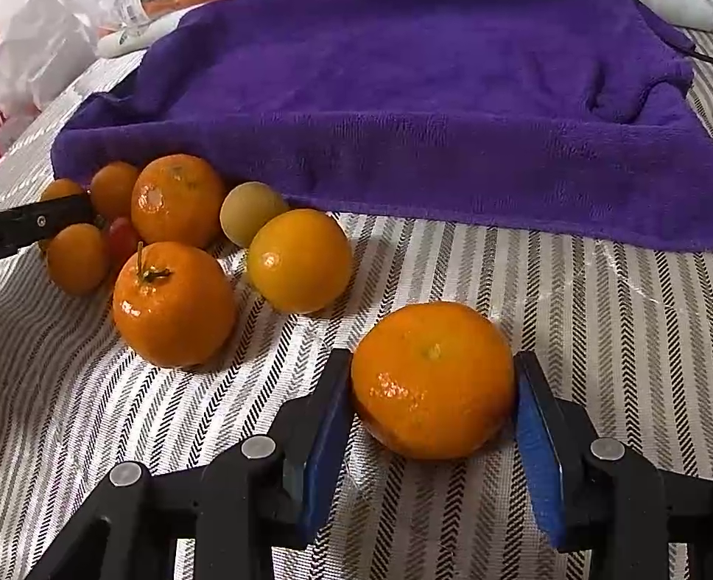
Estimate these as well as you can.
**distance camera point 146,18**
Approximately 39 centimeters.

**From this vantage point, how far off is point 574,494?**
Approximately 7 centimeters.

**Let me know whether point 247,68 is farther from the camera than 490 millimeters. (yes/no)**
No.

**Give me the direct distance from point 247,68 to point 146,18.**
Approximately 23 centimeters.

